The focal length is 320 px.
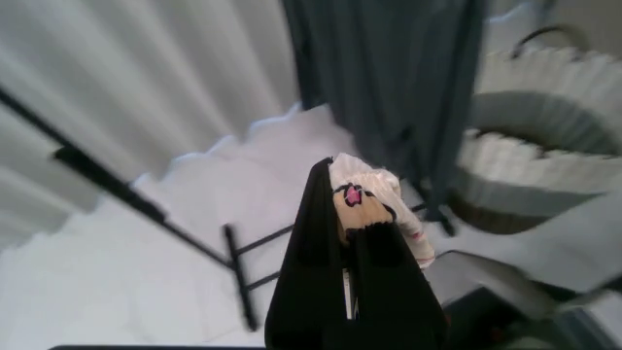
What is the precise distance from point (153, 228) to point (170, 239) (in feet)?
0.355

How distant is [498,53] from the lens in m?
0.797

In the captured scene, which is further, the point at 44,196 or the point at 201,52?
the point at 44,196

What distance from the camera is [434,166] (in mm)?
674

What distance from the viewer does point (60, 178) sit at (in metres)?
1.286

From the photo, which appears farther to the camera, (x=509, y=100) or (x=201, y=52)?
(x=201, y=52)

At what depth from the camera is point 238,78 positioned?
49.96 inches

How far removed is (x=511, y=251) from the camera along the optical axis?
3.143 feet

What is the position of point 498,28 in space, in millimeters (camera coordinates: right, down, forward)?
(895, -707, 1488)

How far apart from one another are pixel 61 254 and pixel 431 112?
5.069 ft

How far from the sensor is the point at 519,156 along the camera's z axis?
25.99 inches

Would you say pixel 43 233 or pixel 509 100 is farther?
pixel 43 233

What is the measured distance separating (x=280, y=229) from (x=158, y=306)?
506 mm

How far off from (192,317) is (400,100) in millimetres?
962

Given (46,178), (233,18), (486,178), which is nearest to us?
(486,178)

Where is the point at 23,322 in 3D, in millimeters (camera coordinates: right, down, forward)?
(-1088, 551, 1194)

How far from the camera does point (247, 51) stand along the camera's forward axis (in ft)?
3.841

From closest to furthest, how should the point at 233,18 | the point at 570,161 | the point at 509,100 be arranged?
the point at 570,161
the point at 509,100
the point at 233,18

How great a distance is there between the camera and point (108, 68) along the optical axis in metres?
1.041

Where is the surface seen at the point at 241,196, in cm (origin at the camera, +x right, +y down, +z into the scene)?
(-27.8, 8.0, 129.7)

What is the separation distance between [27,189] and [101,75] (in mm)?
597

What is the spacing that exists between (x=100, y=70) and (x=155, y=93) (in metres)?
0.184

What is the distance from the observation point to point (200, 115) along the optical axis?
4.352ft
